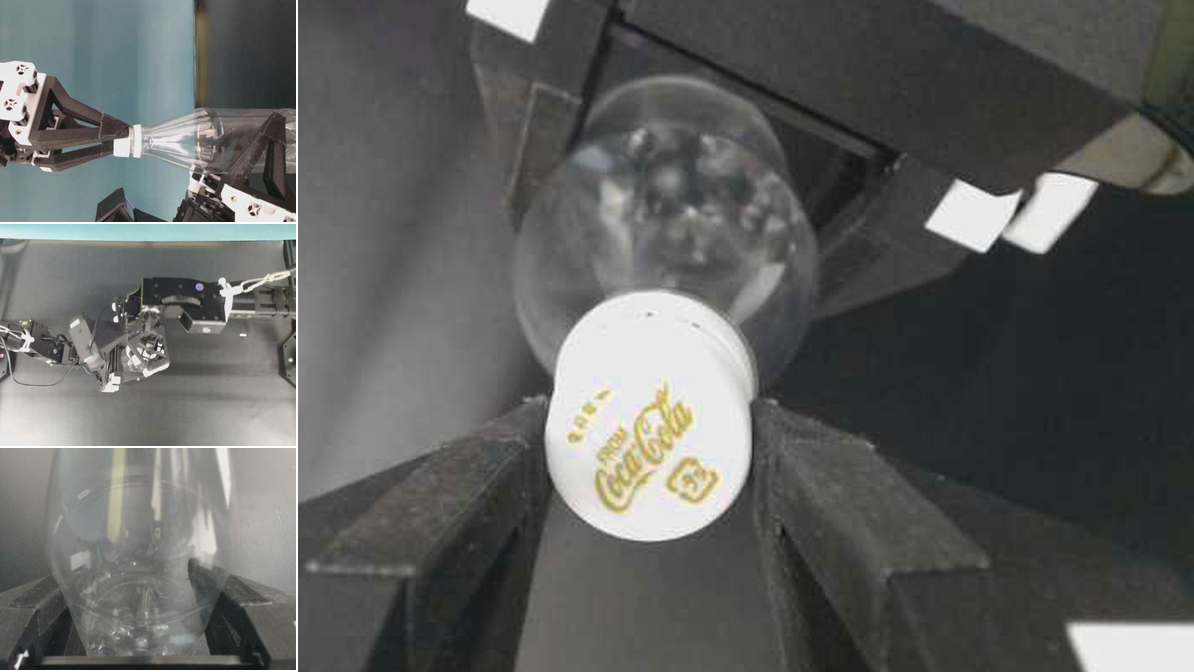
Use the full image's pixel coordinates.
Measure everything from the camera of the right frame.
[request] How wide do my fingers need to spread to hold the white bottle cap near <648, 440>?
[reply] approx. 2.8 centimeters
